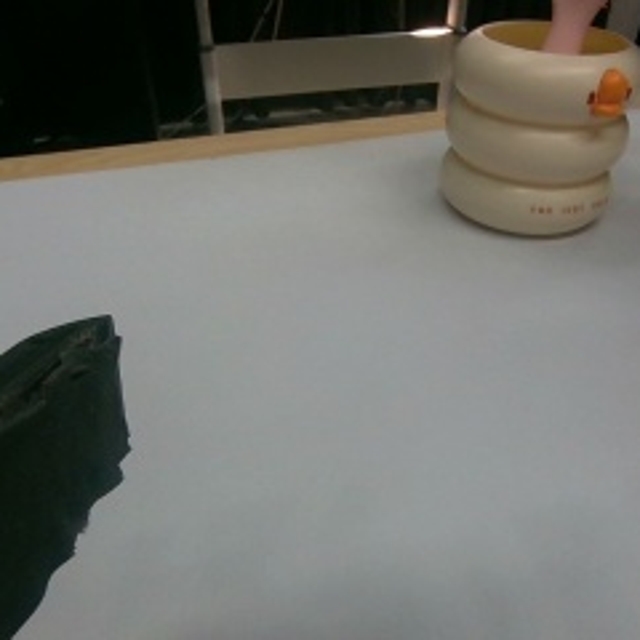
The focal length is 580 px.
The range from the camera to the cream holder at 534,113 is 11.5 inches.
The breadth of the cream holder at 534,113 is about 3.7 inches.
